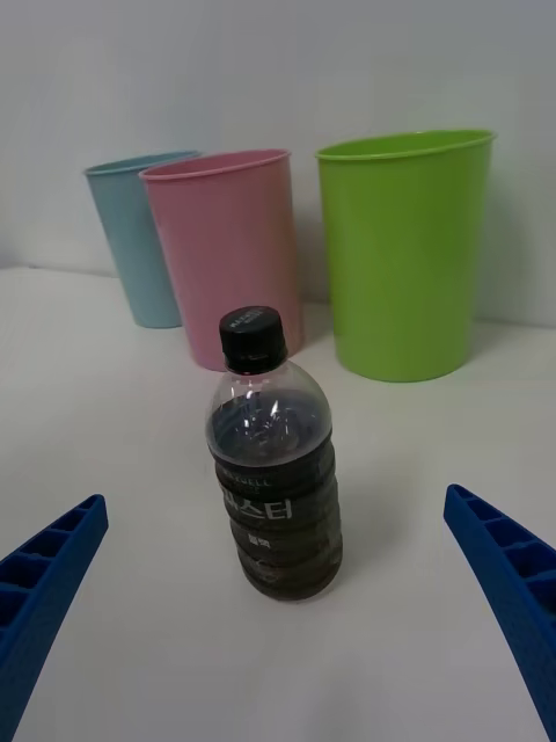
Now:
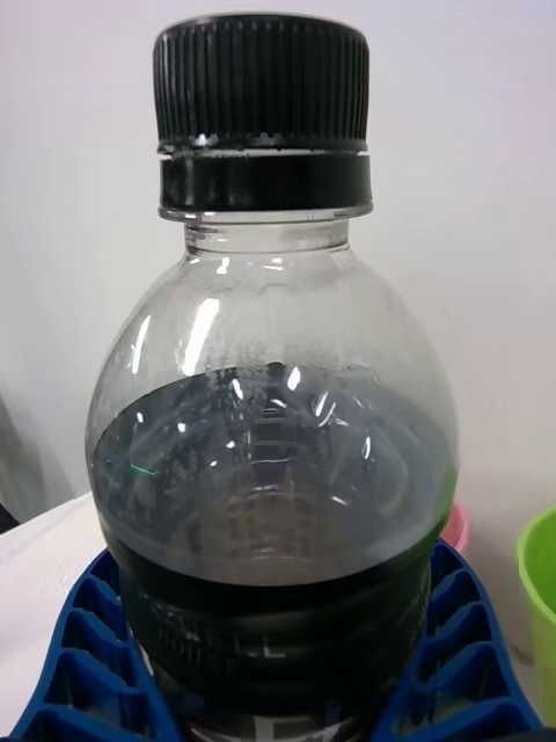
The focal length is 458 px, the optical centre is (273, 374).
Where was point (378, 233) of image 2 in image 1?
out of view
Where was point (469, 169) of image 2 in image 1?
out of view
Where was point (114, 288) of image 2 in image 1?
out of view
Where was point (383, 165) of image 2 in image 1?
out of view
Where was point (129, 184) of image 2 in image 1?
out of view
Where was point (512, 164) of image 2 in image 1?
out of view
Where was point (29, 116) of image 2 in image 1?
out of view
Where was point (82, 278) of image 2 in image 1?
out of view
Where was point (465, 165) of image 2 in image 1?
out of view
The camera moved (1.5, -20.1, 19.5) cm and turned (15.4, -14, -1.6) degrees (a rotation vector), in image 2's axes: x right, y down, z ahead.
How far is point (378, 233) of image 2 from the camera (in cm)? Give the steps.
Same point in image 1: out of view, so can't triangulate
Depth: about 40.8 cm
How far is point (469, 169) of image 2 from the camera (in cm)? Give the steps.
Same point in image 1: out of view, so can't triangulate
Depth: about 33.7 cm
